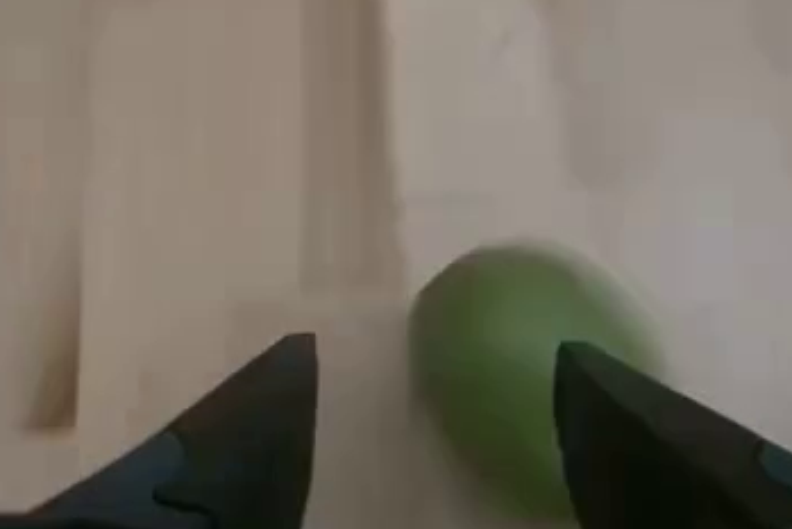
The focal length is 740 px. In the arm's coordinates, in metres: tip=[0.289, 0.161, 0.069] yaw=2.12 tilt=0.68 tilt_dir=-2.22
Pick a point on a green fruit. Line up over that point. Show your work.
Green fruit: pixel (518, 300)
Spot straight below the gripper: (482, 384)
Offset right in the picture ~ 0.008 m
Offset up in the picture ~ 0.016 m
Picture right, in the arm's axes = (cos(yaw), sin(yaw)) = (cos(2.12), sin(2.12)) = (-0.522, 0.853)
Picture up, in the arm's axes = (-sin(yaw), cos(yaw)) = (-0.853, -0.522)
Move = offset right * picture right + offset up * picture up = 0.008 * (-0.522, 0.853) + 0.016 * (-0.853, -0.522) = (-0.018, -0.002) m
Target = tip + move = (0.289, 0.161) + (-0.018, -0.002) = (0.271, 0.159) m
Distance to move = sqrt((-0.018)**2 + (-0.002)**2) = 0.018 m
Already lined up (within 0.02 m)? 0.018 < 0.02, so yes
